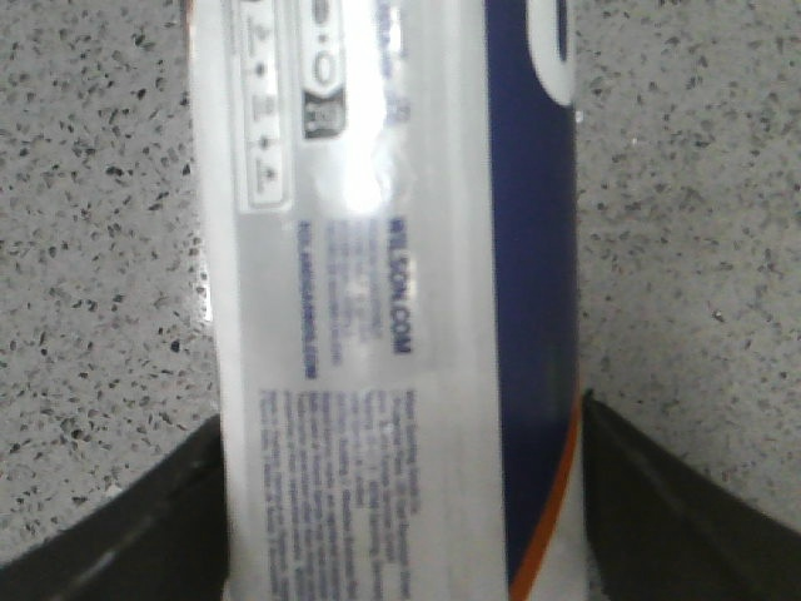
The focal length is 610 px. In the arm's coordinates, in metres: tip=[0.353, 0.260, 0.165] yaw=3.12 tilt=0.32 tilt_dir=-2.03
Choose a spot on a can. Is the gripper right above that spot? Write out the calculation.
Can: pixel (384, 140)
Going straight down, the gripper lands at: (412, 455)
Error right in the image: about -0.007 m
Error up in the image: about 0.053 m
Image right, in the arm's axes = (cos(yaw), sin(yaw)) = (cos(3.12), sin(3.12)) = (-1.000, 0.022)
Image up, in the arm's axes = (-sin(yaw), cos(yaw)) = (-0.022, -1.000)
Move = error right * image right + error up * image up = -0.007 * (-1.000, 0.022) + 0.053 * (-0.022, -1.000) = (0.006, -0.053) m
Target = tip + move = (0.353, 0.260) + (0.006, -0.053) = (0.359, 0.207) m
Distance to move = sqrt(0.006^2 + (-0.053)^2) = 0.053 m
Lined up (within 0.02 m)? 0.053 >= 0.02, so no
